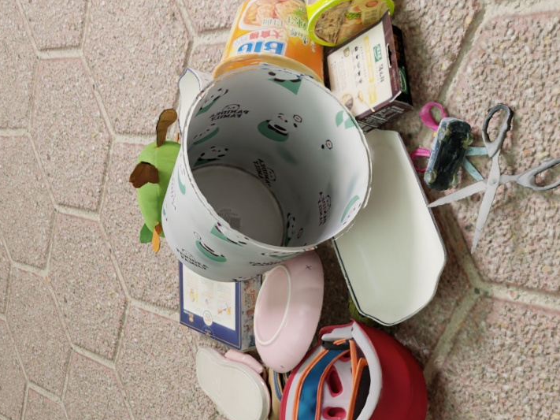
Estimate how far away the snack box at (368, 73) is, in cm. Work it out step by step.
Endpoints: (350, 39), (399, 115)
Actual span: about 11.4 cm
Span in pixels = sqrt((399 - 350)^2 + (115 - 39)^2) = 90 px
Focal length: about 720 px
Depth = focal length * actual span / span in pixels = 720 * 11.4 / 90 = 91.2 cm
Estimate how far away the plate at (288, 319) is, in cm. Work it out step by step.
Endpoints: (304, 252), (284, 373)
Actual span: about 18.2 cm
Span in pixels = sqrt((304 - 284)^2 + (373 - 252)^2) = 123 px
Depth = focal length * actual span / span in pixels = 720 * 18.2 / 123 = 106.5 cm
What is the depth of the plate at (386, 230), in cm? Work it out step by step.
Endpoints: (365, 135), (428, 304)
Actual span: about 23.4 cm
Span in pixels = sqrt((428 - 365)^2 + (304 - 135)^2) = 180 px
Depth = focal length * actual span / span in pixels = 720 * 23.4 / 180 = 93.6 cm
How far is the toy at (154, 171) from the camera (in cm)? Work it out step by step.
Endpoints: (167, 108), (142, 242)
Actual span: about 21.9 cm
Span in pixels = sqrt((167 - 142)^2 + (242 - 108)^2) = 136 px
Depth = focal length * actual span / span in pixels = 720 * 21.9 / 136 = 115.9 cm
